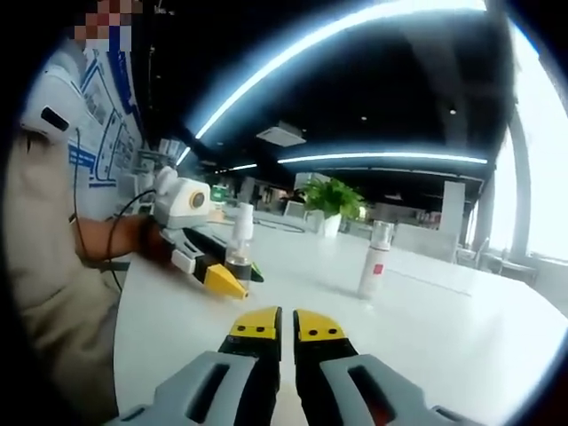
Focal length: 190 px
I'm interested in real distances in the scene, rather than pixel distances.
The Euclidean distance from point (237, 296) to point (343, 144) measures 13.4 feet.
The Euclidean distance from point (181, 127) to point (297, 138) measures 10.4 feet.
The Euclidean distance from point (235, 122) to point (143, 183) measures 7.9 feet.
